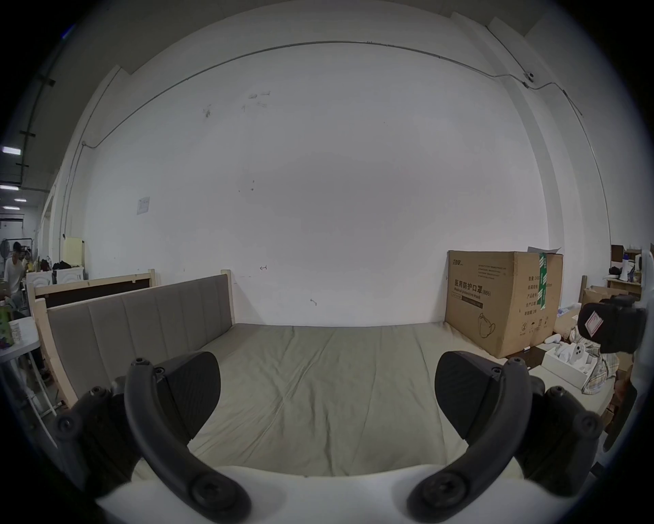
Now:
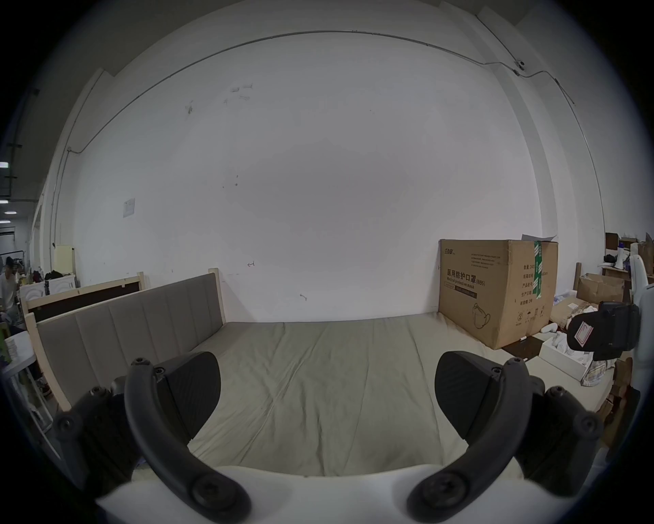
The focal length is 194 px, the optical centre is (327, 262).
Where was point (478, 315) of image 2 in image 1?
[483, 325]
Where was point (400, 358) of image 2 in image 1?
[406, 364]
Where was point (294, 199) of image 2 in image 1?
[308, 206]
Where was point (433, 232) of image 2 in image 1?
[441, 243]
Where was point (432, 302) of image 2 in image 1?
[439, 312]
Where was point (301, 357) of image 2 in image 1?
[310, 359]
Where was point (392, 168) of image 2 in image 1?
[404, 179]
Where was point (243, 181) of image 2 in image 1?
[259, 186]
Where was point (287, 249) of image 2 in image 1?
[300, 255]
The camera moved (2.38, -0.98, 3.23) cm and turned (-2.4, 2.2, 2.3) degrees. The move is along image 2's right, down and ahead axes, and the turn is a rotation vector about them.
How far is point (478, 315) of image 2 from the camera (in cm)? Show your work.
Same point in image 1: (483, 325)
Lens distortion: too large to triangulate
Depth ~ 76.5 cm
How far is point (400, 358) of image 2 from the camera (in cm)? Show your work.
Same point in image 1: (406, 364)
Lens distortion: too large to triangulate
Depth ~ 71.7 cm
